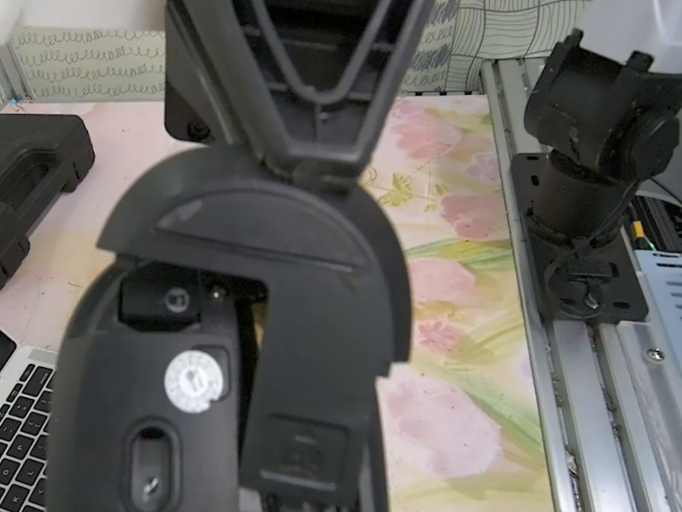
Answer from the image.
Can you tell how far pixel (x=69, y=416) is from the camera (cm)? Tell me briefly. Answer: Depth: 7.3cm.
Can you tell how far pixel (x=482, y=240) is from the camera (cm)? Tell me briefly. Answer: Depth: 50.4cm.
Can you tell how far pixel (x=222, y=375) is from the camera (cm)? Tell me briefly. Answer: Depth: 8.1cm.
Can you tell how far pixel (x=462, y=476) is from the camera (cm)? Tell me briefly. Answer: Depth: 34.7cm.
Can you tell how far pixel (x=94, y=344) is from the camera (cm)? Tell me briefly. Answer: Depth: 7.7cm.
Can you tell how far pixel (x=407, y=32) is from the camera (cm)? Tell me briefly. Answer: Depth: 10.0cm.
